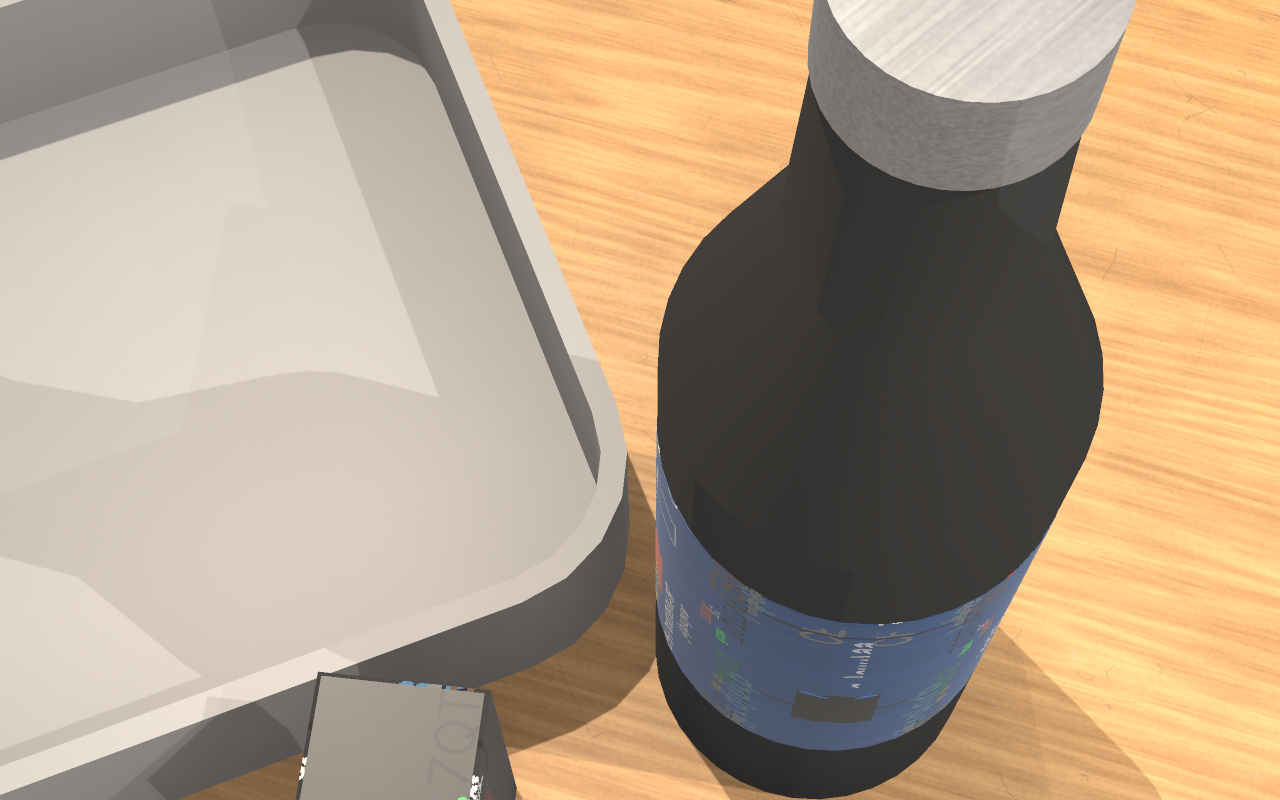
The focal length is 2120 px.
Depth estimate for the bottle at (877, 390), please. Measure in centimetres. ~24.9 centimeters
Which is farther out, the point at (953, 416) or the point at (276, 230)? the point at (276, 230)
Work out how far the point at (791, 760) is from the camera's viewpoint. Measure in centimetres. ~37.5 centimeters
